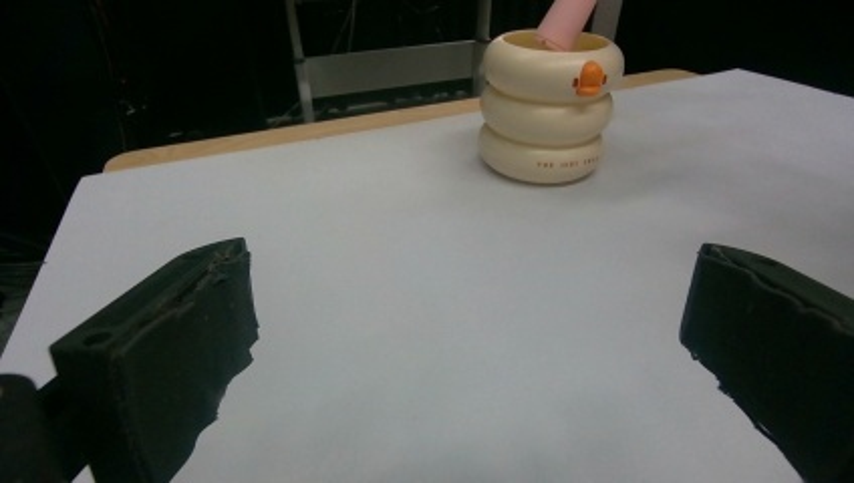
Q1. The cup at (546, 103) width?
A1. approximately 3.8in

